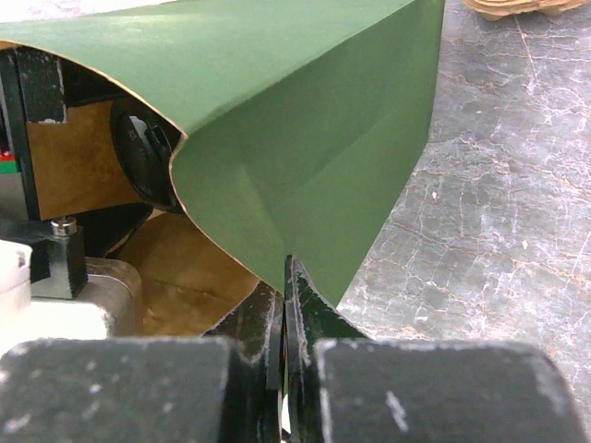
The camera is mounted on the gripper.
- 3D distance between the spot at 385,328 and the spot at 73,169: 24.3 cm
- the spot at 10,242 → the spot at 173,208 length: 13.2 cm
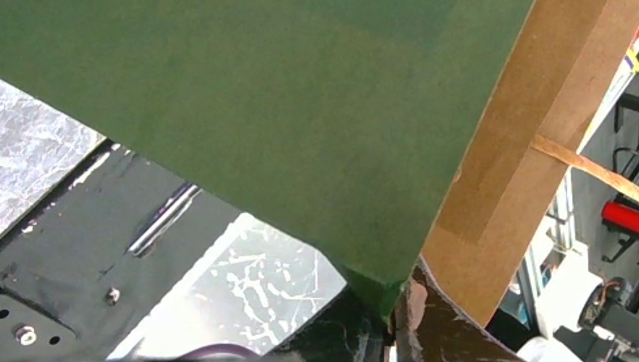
- 3D distance between the spot at 143,63 and the spot at 211,101: 1.9 cm
- the spot at 110,80 → the spot at 30,306 length: 28.3 cm
